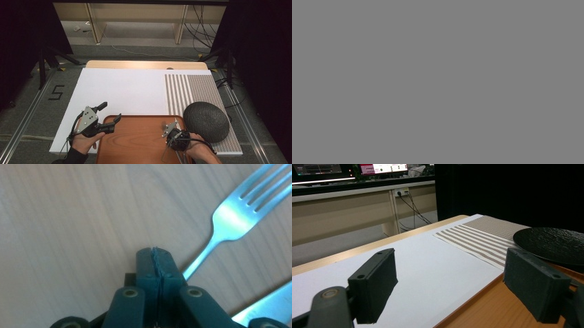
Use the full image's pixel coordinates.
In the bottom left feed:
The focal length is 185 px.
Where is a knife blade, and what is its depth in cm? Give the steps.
Pixel: (287, 296)
Endpoints: (273, 291), (290, 319)
Size in pixels = sqrt((290 - 273)^2 + (319 - 291)^2) = 33 px
Real size: about 1.9 cm
Depth = focal length * real size / size in pixels = 185 * 1.9 / 33 = 10.7 cm
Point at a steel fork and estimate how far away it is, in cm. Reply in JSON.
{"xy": [231, 212], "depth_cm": 11.3}
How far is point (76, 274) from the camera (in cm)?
11.2
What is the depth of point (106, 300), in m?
0.112
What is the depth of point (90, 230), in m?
0.112
